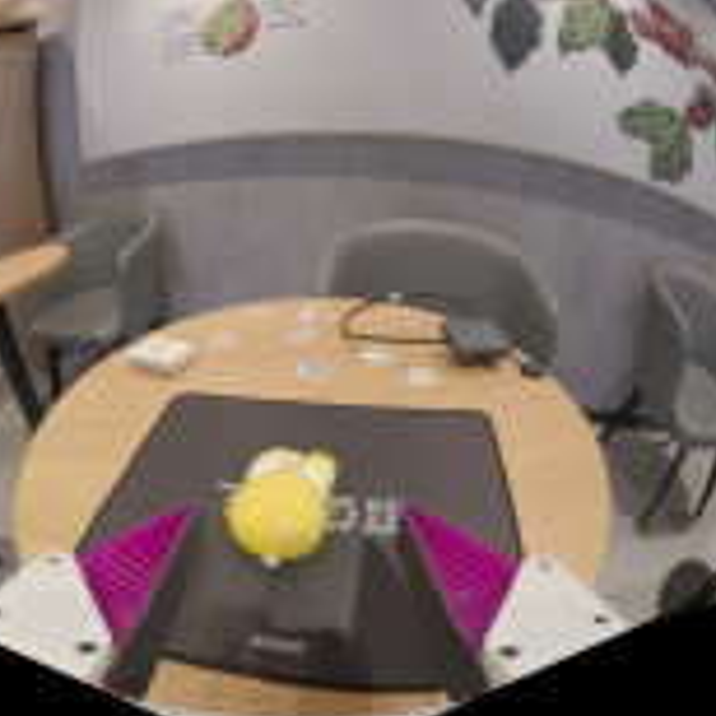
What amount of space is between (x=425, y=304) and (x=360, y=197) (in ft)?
1.55

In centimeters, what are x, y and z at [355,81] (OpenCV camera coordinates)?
(2.8, -91.2, 111.9)

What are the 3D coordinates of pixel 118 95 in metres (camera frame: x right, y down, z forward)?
(-0.967, -1.150, 1.235)

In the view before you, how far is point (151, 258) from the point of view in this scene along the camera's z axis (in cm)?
149.3

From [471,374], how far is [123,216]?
177.4 cm

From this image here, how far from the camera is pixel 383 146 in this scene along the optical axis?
49.40 inches

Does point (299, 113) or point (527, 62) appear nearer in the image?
point (527, 62)

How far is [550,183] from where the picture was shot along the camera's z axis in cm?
118.0

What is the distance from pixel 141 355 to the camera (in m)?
0.43

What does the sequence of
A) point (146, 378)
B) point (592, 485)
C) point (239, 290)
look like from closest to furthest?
1. point (592, 485)
2. point (146, 378)
3. point (239, 290)

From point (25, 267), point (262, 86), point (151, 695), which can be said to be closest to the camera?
point (151, 695)

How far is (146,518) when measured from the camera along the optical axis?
248 millimetres

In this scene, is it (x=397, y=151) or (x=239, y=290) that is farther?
(x=239, y=290)

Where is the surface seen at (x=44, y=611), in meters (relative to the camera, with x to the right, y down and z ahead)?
(-0.068, 0.059, 0.057)

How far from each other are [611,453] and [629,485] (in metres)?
0.19

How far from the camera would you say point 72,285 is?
62.70 inches

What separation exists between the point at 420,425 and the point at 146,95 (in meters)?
1.68

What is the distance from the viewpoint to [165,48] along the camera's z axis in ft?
3.64

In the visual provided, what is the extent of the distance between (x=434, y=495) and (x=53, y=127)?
231.3 cm

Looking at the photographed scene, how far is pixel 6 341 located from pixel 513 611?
1518 mm

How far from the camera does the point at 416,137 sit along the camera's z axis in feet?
3.90

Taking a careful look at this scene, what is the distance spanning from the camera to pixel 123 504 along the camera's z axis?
0.26 metres

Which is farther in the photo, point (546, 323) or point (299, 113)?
point (299, 113)
